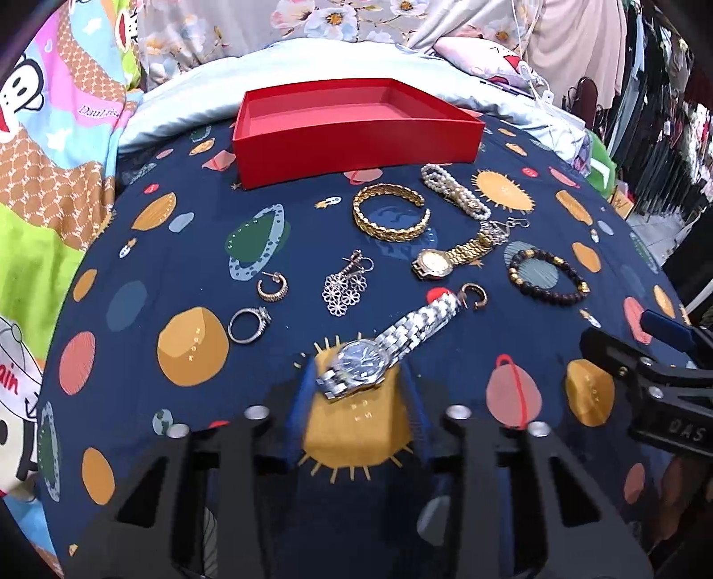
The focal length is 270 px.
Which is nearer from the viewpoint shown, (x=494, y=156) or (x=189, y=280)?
(x=189, y=280)

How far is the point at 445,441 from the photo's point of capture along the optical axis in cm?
6.7

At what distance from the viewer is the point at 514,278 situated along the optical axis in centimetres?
16.0

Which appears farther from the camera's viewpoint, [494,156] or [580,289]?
[494,156]

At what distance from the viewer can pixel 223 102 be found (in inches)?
12.60

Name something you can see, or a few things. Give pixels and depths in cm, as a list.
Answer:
- navy planet-print bedsheet (178,250): 17.0 cm
- pale blue pillow (311,58): 65.3 cm
- empty red box (357,132): 20.1 cm
- silver watch (357,366): 11.1 cm

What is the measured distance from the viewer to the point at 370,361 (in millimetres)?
112

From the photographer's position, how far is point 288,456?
64 millimetres

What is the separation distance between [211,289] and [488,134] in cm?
42.0

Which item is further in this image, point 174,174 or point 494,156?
point 494,156

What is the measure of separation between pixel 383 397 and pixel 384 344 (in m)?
0.025

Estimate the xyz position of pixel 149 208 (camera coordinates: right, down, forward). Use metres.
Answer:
(-0.207, -0.081, 0.207)

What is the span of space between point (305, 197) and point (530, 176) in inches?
10.42

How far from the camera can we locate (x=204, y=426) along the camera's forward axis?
0.103m

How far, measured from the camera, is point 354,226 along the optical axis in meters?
0.187

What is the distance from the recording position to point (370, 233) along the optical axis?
0.596ft

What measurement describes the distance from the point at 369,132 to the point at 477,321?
0.171 meters

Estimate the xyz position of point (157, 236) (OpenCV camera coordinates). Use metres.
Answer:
(-0.165, -0.044, 0.180)
